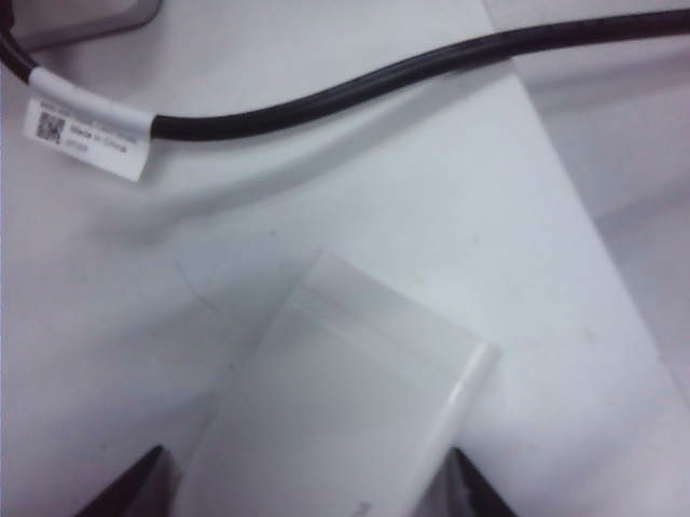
Relative to the camera, the spot at 672,57 sits at a depth of 0.172 meters.
Judging by eye, the spot at 461,158 is 0.130 meters from the camera.
From the spot at 226,227 to the spot at 674,106 it is 0.157 meters.
The distance between the lens and the spot at 69,421 is 0.144 meters.
Relative to the camera, the spot at 674,106 sits at a depth of 0.170 meters.
